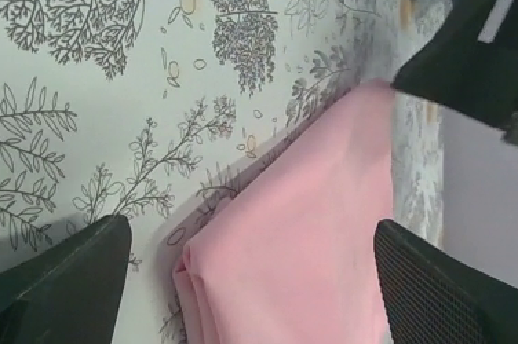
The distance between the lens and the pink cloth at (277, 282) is 222 millimetres.
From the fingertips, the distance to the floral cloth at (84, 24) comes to 72 millimetres.
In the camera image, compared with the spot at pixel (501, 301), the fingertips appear higher.
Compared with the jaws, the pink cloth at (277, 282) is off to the right.
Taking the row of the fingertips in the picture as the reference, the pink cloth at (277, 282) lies below it.
